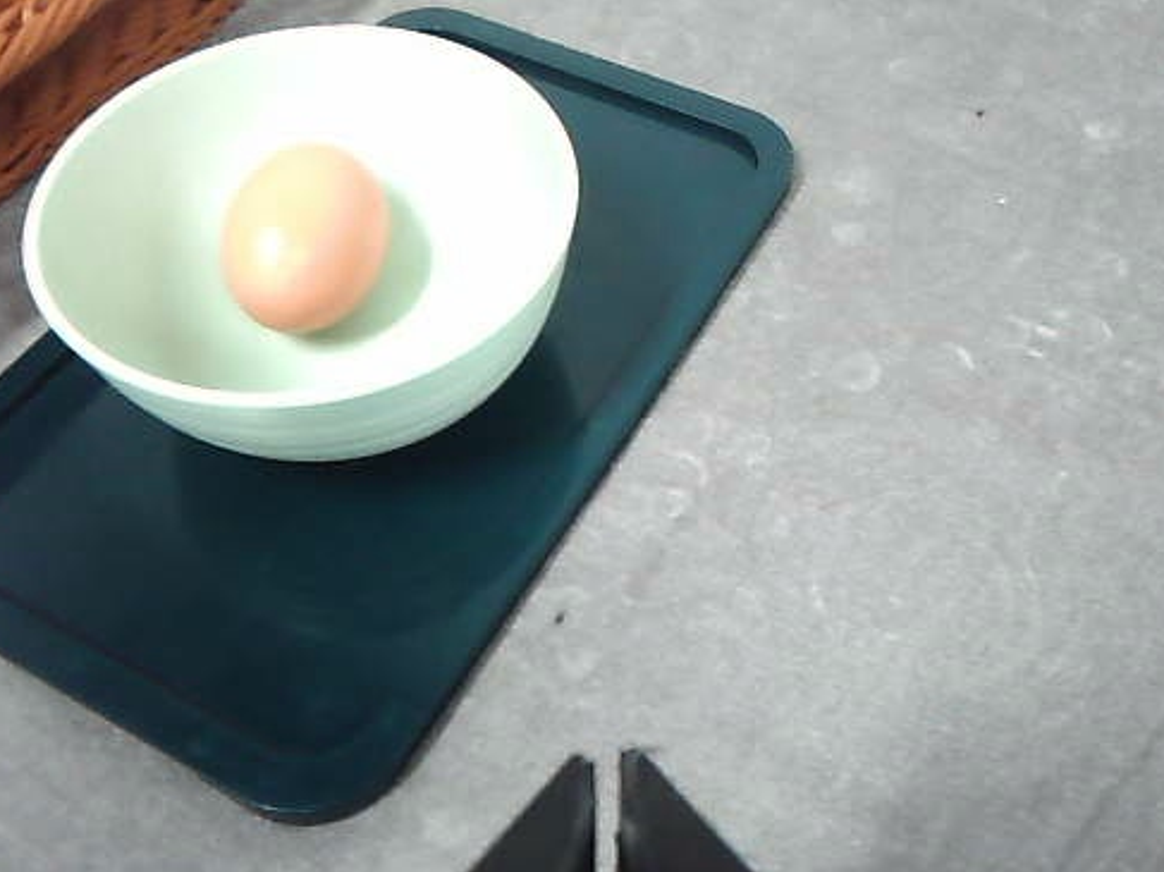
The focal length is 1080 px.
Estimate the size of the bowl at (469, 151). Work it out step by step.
Physical size: about 12.4 cm
Edges: (45, 171), (553, 298)
Apparent size = sqrt((553 - 45)^2 + (298 - 171)^2) = 524 px
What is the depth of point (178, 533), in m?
0.285
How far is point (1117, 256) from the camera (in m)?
0.339
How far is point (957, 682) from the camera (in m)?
0.266
